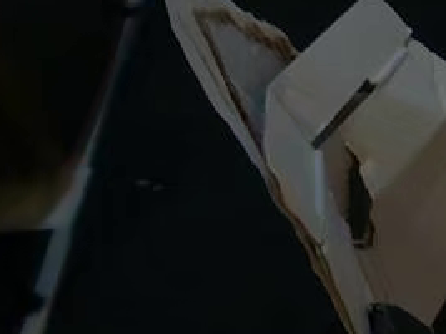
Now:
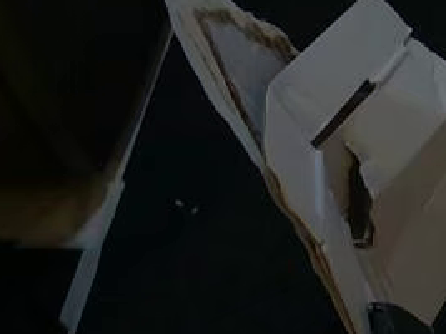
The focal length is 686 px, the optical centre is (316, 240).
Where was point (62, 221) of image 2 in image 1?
[32, 206]
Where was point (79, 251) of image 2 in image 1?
[50, 231]
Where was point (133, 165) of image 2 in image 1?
[99, 153]
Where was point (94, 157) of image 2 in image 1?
[60, 144]
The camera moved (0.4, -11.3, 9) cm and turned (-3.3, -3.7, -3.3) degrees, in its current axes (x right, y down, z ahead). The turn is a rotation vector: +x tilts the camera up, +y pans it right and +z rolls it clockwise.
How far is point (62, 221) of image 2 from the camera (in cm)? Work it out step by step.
Match in image 1: (32, 206)
Lens distortion: small
With the camera's turn undone = (32, 206) rotated by (3.3, 3.7, 3.3) degrees = (85, 153)
Parallax in y = 153 - 221 = -68 px
Pixels from centre = 153 - 240 = -87 px
Depth = (focal length * move down - pixels from centre * move ahead) / parallax = (686 * (-11.3) - (-87) * 9) / (-68) = (-7751.8 - (-783)) / (-68) = -6968.8 / (-68) = 102.5 cm
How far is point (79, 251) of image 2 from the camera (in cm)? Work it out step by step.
Match in image 1: (50, 231)
Lens distortion: small
With the camera's turn undone = (50, 231) rotated by (3.3, 3.7, 3.3) degrees = (101, 178)
Parallax in y = 178 - 251 = -73 px
Pixels from centre = 178 - 240 = -62 px
Depth = (focal length * move down - pixels from centre * move ahead) / parallax = (686 * (-11.3) - (-62) * 9) / (-73) = (-7751.8 - (-558)) / (-73) = -7193.8 / (-73) = 98.5 cm
